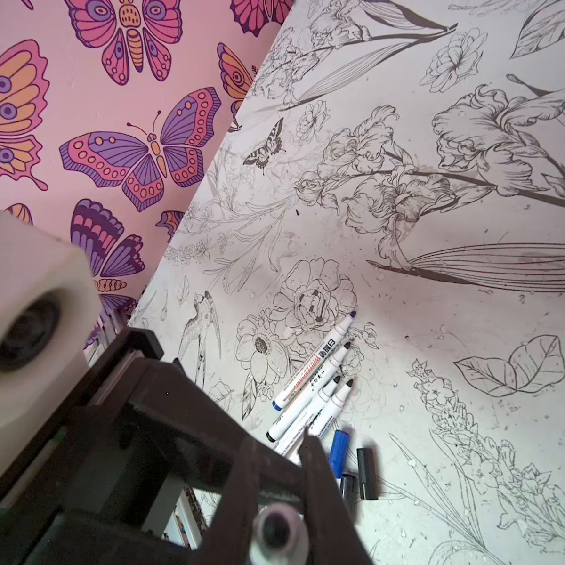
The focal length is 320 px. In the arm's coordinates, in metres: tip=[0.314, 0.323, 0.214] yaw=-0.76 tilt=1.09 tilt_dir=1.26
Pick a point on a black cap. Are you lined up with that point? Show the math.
Black cap: pixel (363, 454)
Where the gripper would land, going straight down: (448, 446)
Gap right in the image ≈ -0.064 m
Gap up in the image ≈ -0.005 m
Image right, in the arm's axes = (cos(yaw), sin(yaw)) = (cos(-0.76), sin(-0.76)) = (0.725, -0.689)
Image up, in the arm's axes = (-sin(yaw), cos(yaw)) = (0.689, 0.725)
Move = gap right * image right + gap up * image up = -0.064 * (0.725, -0.689) + (-0.005) * (0.689, 0.725) = (-0.050, 0.040) m
Goal = tip + move = (0.314, 0.323) + (-0.050, 0.040) = (0.264, 0.363) m
Distance to move = sqrt((-0.050)^2 + 0.040^2) = 0.064 m
Lined up (within 0.02 m)? 0.064 >= 0.02, so no
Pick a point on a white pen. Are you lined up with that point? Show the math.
White pen: pixel (285, 397)
Where the gripper would land, going straight down: (448, 446)
Gap right in the image ≈ -0.143 m
Gap up in the image ≈ 0.043 m
Image right, in the arm's axes = (cos(yaw), sin(yaw)) = (cos(-0.76), sin(-0.76)) = (0.725, -0.689)
Image up, in the arm's axes = (-sin(yaw), cos(yaw)) = (0.689, 0.725)
Move = gap right * image right + gap up * image up = -0.143 * (0.725, -0.689) + 0.043 * (0.689, 0.725) = (-0.074, 0.130) m
Goal = tip + move = (0.314, 0.323) + (-0.074, 0.130) = (0.240, 0.453) m
Distance to move = sqrt((-0.074)^2 + 0.130^2) = 0.150 m
Lined up (within 0.02 m)? 0.150 >= 0.02, so no
